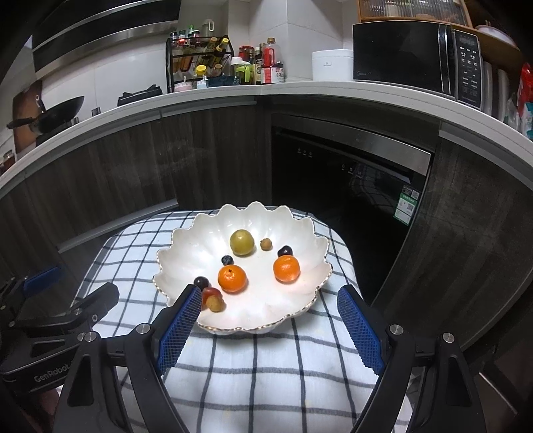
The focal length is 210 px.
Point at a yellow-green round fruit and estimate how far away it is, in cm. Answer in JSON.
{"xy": [241, 241], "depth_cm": 38.2}
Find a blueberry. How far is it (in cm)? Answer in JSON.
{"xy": [285, 250], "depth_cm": 37.5}
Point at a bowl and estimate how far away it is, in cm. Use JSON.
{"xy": [267, 301], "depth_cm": 31.2}
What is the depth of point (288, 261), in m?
0.333
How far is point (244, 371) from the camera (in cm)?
22.5
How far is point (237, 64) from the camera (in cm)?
77.4
